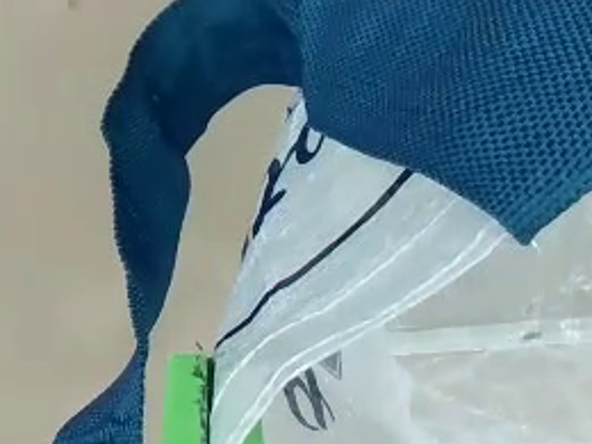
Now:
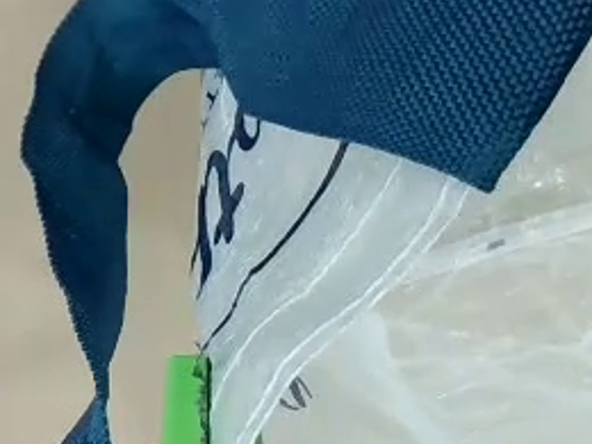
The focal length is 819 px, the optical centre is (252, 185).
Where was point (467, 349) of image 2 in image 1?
[478, 434]
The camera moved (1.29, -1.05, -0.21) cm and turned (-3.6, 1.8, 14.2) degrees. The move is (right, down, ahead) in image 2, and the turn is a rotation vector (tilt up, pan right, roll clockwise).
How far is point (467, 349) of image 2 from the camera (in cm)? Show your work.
Match in image 1: (478, 434)
Lens distortion: too large to triangulate
Estimated depth: about 32.0 cm
